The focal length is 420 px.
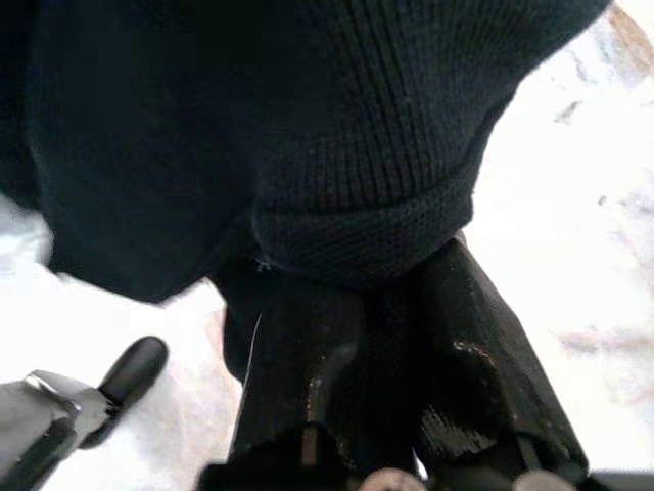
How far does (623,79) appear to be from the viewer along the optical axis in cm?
99.4

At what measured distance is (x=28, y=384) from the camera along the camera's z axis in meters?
0.435

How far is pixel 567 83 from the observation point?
0.959 m

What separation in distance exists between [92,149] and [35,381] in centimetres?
48.5

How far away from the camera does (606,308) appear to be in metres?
0.870

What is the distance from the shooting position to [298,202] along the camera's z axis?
0.060 meters

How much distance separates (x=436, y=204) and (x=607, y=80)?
1.199m

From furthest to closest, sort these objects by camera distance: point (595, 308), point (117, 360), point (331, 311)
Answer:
point (595, 308), point (117, 360), point (331, 311)

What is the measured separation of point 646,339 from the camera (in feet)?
2.863

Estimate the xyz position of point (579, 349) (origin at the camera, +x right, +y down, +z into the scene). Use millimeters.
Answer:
(520, 219, 838)

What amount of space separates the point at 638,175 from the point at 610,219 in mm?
143

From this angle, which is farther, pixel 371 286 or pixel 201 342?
pixel 201 342

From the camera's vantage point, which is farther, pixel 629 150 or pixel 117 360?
pixel 629 150

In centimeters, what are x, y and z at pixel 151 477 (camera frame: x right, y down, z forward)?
(-26.7, 36.0, 62.9)

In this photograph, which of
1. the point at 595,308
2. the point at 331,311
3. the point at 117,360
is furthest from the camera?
the point at 595,308

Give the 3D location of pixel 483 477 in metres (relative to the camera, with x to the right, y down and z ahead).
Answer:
(0.024, 0.035, 0.061)

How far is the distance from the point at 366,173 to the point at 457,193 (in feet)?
0.050

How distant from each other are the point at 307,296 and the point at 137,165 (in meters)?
0.050

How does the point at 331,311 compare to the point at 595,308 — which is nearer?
the point at 331,311

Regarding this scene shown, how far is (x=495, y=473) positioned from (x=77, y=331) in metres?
0.733

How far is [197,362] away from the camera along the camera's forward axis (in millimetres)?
675

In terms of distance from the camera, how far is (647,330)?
87.7cm

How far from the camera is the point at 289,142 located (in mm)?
60
